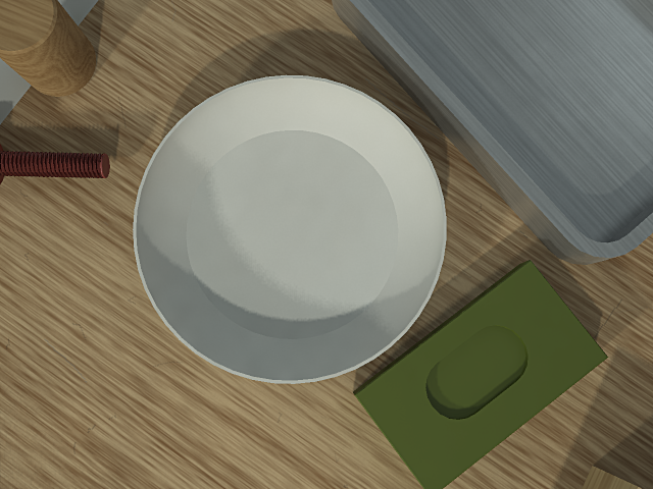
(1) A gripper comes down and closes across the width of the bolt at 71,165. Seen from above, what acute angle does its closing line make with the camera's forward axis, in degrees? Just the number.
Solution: 1
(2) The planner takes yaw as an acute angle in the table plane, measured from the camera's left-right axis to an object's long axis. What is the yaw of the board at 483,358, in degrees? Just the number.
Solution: 37
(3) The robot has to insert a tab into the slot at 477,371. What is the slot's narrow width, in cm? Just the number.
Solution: 2.7
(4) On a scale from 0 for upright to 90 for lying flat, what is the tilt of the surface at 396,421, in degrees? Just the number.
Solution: 90
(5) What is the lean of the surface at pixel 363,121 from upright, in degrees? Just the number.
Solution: 44
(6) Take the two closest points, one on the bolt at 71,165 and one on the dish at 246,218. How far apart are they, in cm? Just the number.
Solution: 2.3
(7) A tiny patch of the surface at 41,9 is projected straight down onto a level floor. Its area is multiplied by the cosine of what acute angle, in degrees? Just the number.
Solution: 0
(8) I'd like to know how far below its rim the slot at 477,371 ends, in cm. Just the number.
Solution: 0.4
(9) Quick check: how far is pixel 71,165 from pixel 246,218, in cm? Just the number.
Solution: 8.3
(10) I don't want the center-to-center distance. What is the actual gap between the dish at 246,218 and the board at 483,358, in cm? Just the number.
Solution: 0.9
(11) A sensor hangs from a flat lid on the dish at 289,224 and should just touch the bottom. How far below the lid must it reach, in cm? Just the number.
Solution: 2.2
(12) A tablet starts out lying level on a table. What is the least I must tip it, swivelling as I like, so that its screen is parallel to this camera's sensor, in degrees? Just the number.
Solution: 8
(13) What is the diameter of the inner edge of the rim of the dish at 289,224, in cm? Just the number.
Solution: 13.4
